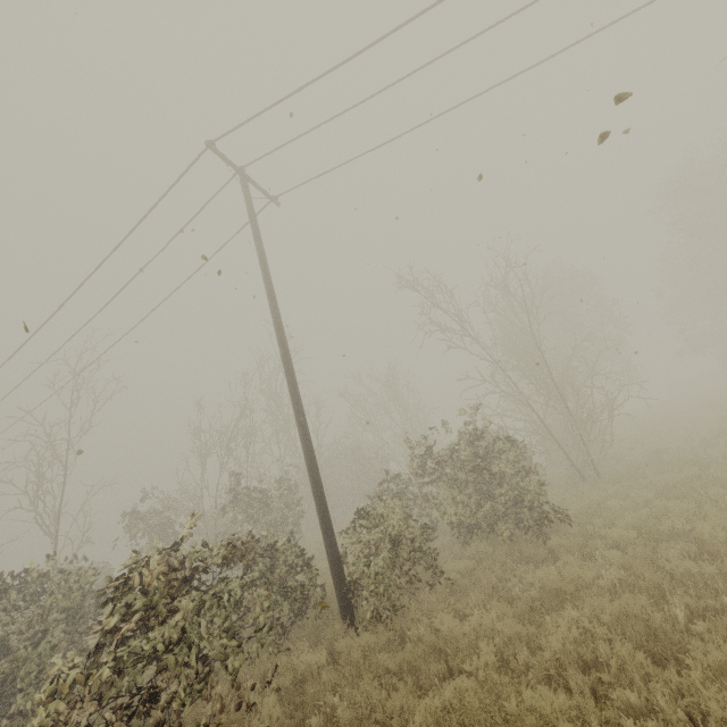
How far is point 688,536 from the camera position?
7.11 meters

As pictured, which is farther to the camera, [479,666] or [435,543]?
[435,543]

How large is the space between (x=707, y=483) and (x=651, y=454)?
413 cm

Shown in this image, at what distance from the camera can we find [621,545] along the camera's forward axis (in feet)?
24.1

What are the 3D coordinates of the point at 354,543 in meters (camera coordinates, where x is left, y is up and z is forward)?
(0.20, -4.31, 8.71)

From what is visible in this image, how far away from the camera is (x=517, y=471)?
9.70 m

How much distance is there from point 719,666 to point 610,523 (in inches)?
226

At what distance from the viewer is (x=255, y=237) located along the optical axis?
9992mm

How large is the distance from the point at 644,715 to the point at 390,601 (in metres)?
4.37

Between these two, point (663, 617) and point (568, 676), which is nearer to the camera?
point (568, 676)

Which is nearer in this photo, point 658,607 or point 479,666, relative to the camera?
point 479,666

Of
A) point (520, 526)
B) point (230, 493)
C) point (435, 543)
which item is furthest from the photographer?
point (230, 493)

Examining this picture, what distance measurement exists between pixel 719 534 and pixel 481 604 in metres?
4.17

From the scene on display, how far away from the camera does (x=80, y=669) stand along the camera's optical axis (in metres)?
4.94

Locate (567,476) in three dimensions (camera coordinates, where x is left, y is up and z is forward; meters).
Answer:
(-8.49, -4.71, 15.13)

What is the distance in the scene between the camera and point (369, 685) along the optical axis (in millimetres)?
5207

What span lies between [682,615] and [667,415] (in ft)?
93.3

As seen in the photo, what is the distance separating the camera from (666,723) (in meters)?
3.51

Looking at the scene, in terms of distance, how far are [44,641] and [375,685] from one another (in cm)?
698

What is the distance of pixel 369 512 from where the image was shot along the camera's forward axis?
8547mm

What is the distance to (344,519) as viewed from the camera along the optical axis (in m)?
24.4

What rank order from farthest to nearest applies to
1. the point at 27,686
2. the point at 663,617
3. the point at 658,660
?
the point at 27,686
the point at 663,617
the point at 658,660

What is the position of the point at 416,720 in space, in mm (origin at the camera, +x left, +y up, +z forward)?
(-589, -3981, 4051)
